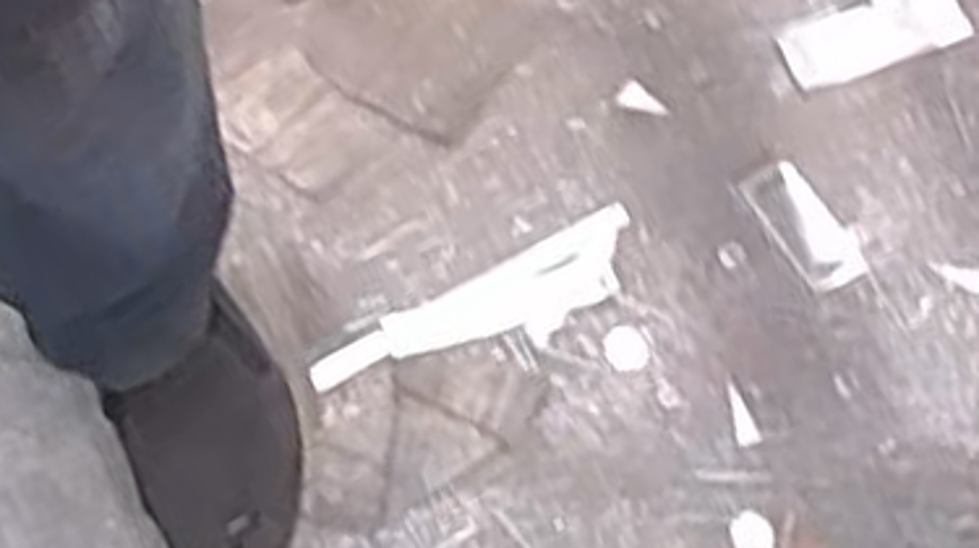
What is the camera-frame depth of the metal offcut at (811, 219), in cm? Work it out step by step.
Edges: (758, 170), (853, 285)
Physical size across the view ≈ 10.2 cm
Size in the image = √((853 − 758)² + (285 − 170)²) = 149 px
Focal length ≈ 1780 px
Distance = focal length × physical size / size in the image = 1780 × 10.2 / 149 = 121.9 cm
